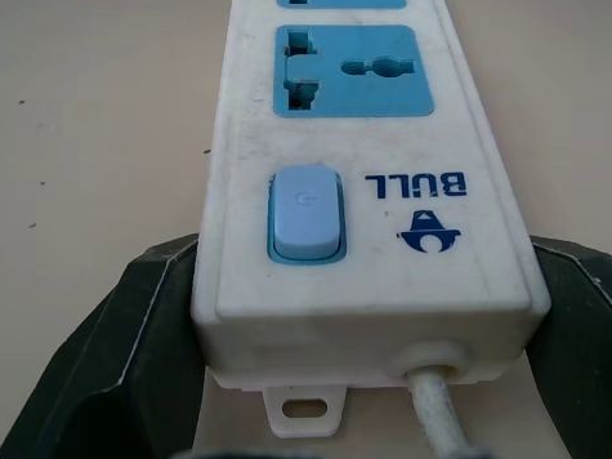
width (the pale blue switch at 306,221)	10 millimetres
